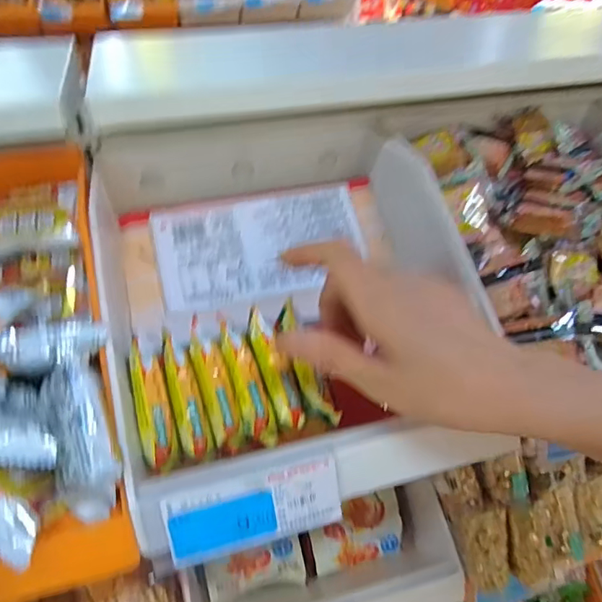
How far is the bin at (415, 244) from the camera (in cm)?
34.6
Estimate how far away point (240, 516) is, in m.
0.27
